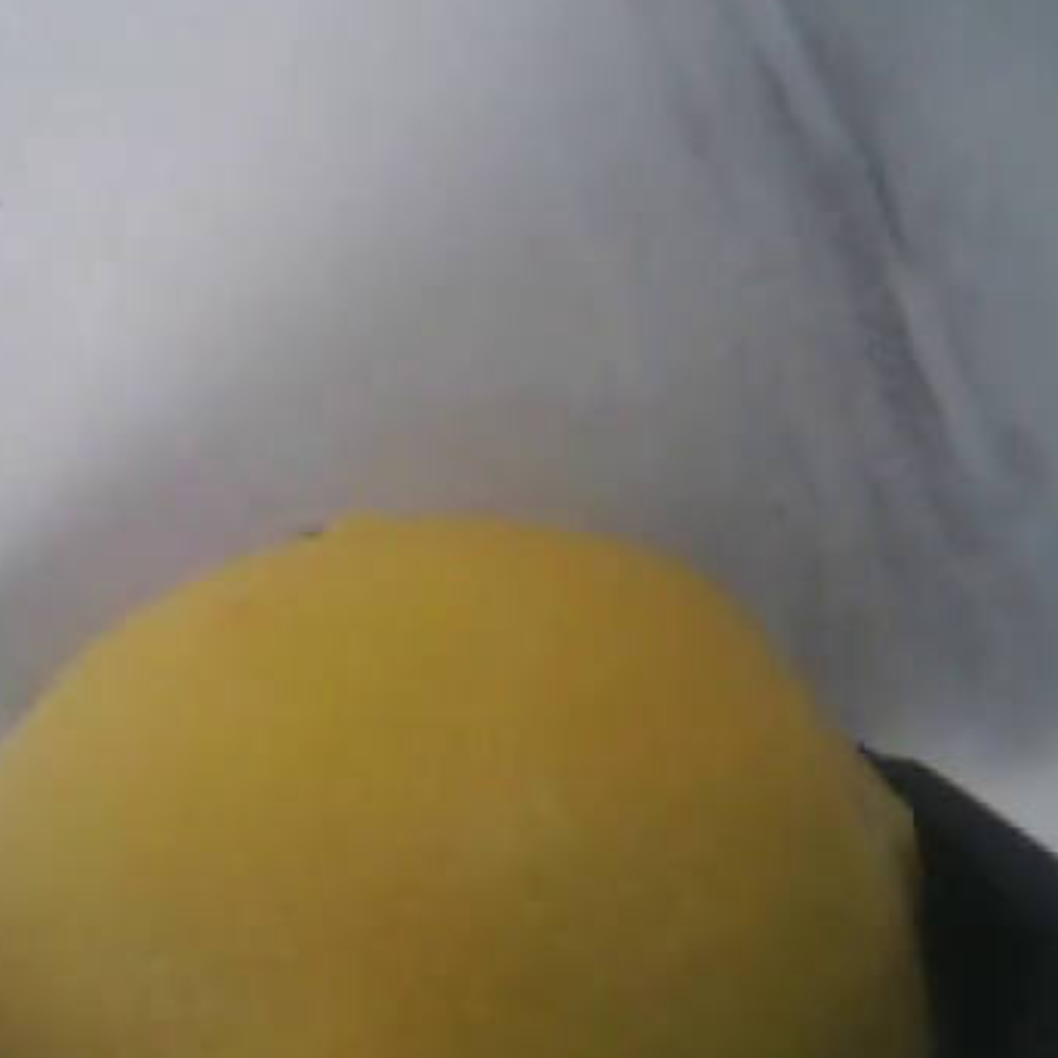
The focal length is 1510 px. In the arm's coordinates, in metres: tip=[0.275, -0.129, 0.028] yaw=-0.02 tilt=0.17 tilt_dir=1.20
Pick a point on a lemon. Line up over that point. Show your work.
Lemon: at (422, 902)
Going straight down, the gripper lands at: (340, 867)
Offset right in the image ≈ 0.002 m
Offset up in the image ≈ 0.016 m (measured parallel to the ground, though from here the point appears below the landing spot)
Image right, in the arm's axes = (cos(yaw), sin(yaw)) = (cos(-0.02), sin(-0.02)) = (1.000, -0.020)
Image up, in the arm's axes = (-sin(yaw), cos(yaw)) = (0.020, 1.000)
Move = offset right × image right + offset up × image up = 0.002 × (1.000, -0.020) + 0.016 × (0.020, 1.000) = (0.002, 0.016) m
Target = tip + move = (0.275, -0.129) + (0.002, 0.016) = (0.277, -0.113) m
Distance to move = √(0.002² + 0.016²) = 0.016 m
Lined up before moving (within 0.02 m)? 0.016 < 0.02, so yes
